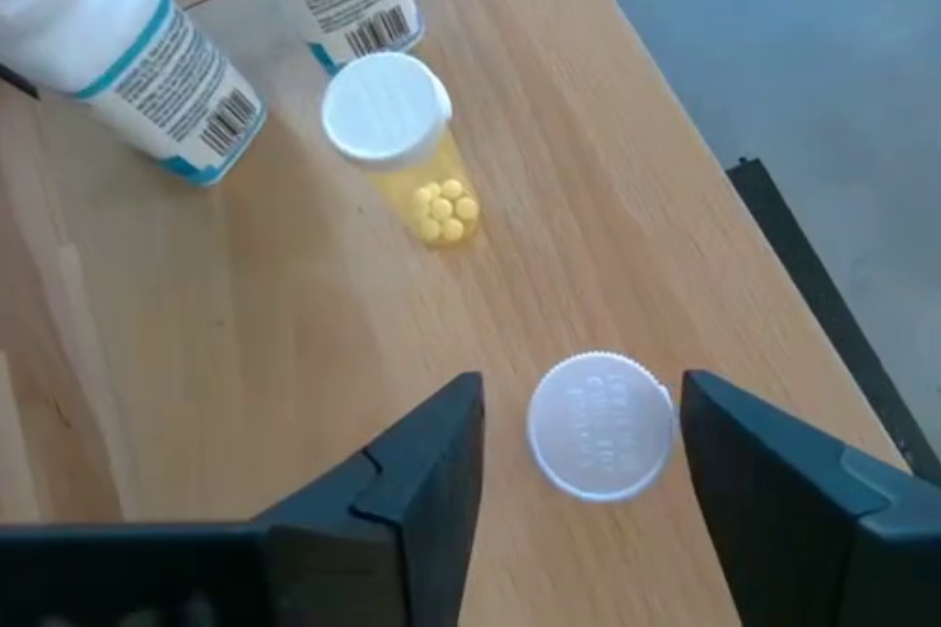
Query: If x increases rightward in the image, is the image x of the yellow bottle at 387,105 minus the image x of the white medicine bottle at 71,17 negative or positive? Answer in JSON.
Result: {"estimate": "positive"}
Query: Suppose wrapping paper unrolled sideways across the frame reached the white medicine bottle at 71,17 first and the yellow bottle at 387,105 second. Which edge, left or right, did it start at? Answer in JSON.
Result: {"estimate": "left"}
